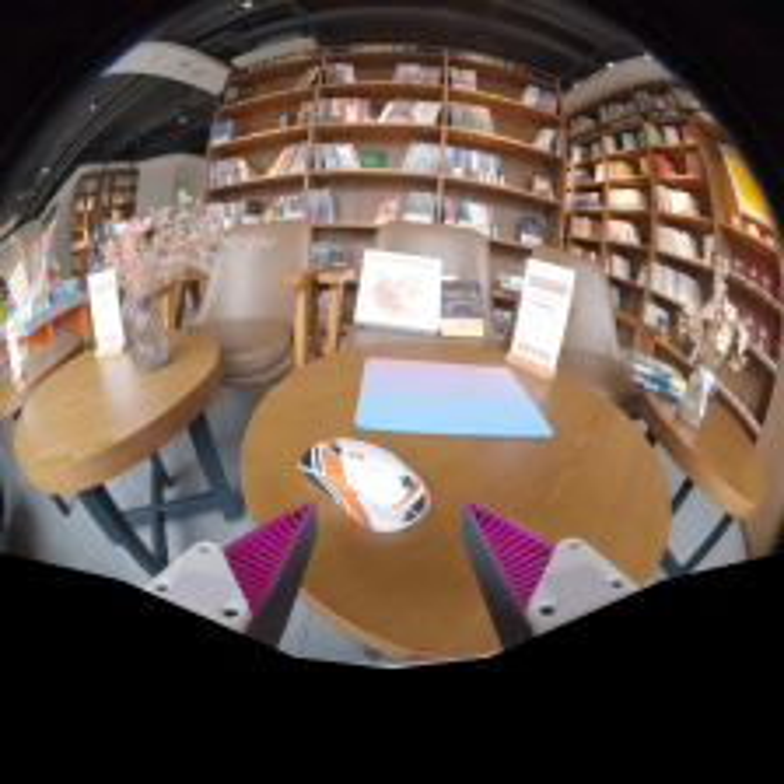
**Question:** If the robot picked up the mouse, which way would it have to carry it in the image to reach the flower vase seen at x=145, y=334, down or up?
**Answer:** Up

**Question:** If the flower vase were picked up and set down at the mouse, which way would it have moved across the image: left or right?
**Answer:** Right

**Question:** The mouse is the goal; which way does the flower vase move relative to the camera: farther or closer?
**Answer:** Closer

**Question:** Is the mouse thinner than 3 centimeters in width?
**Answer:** No

